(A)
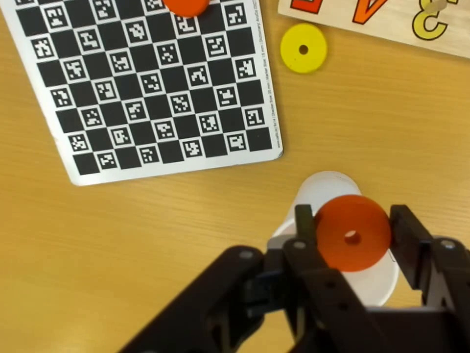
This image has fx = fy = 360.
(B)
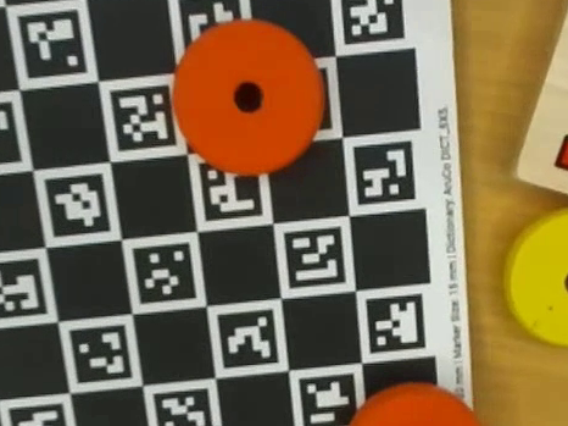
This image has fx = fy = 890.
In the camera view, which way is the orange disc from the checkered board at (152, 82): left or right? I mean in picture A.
right
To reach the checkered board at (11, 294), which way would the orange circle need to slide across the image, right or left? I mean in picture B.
left
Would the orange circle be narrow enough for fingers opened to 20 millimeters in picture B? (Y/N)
N
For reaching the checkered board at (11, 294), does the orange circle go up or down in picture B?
down
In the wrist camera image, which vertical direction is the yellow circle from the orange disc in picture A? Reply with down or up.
up
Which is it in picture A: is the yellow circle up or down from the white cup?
up
